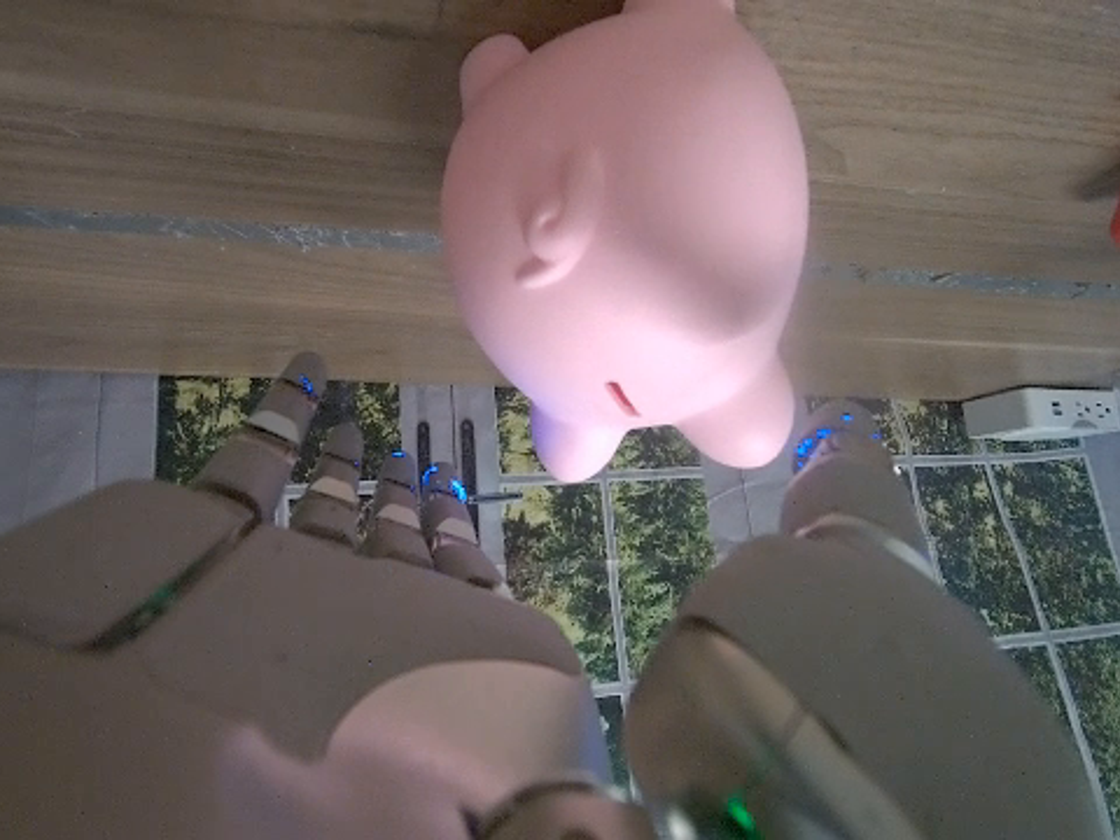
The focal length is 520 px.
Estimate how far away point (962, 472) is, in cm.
64.1
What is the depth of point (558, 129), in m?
0.134
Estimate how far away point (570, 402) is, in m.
0.169
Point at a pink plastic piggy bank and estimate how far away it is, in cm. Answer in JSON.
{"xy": [638, 222], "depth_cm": 12.8}
